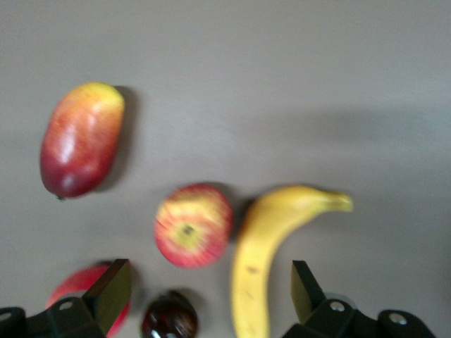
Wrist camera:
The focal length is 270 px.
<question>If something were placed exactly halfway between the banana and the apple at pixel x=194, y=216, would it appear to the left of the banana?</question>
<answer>yes</answer>
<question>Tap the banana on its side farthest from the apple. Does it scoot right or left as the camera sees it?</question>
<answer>left</answer>
